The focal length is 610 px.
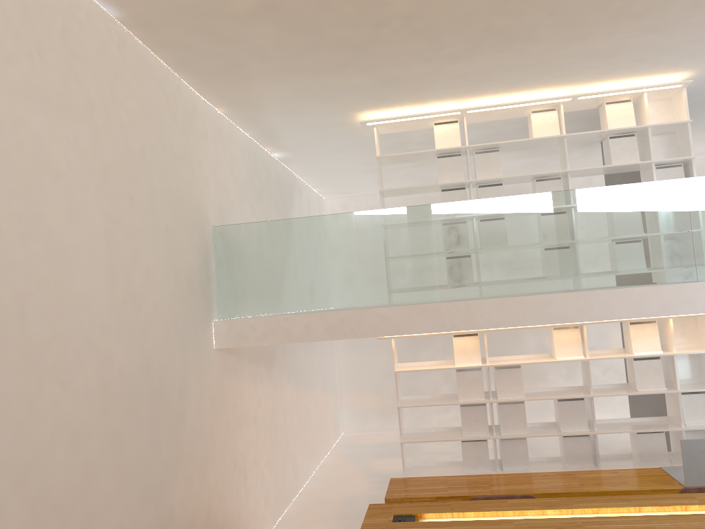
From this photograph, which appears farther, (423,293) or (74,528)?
(423,293)

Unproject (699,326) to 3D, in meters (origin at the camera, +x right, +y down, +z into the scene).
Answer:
(3.22, 0.58, 5.66)

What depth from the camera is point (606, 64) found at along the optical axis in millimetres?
5035

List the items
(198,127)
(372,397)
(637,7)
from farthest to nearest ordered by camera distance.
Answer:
1. (372,397)
2. (198,127)
3. (637,7)

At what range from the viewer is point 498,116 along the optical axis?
19.6 feet

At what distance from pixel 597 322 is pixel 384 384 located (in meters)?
5.02

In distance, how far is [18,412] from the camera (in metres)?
2.59

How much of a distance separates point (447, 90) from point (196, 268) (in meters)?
2.65

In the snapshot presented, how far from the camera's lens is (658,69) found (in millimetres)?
5266

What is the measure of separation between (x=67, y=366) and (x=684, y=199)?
4.21 metres

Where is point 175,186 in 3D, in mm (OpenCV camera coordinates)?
(-1266, -560, 4376)

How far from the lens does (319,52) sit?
4407 millimetres

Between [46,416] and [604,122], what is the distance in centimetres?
526

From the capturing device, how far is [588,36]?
446 centimetres

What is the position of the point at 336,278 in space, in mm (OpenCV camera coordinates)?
(-128, 111, 4817)

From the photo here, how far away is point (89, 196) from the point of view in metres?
3.27

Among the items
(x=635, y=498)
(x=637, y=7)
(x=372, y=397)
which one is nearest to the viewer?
(x=635, y=498)

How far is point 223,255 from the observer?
4.97 metres

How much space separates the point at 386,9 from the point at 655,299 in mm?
2739

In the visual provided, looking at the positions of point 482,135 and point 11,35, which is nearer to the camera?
point 11,35

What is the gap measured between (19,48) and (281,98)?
262 centimetres

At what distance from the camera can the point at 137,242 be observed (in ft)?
12.3

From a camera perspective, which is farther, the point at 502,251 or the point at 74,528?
the point at 502,251
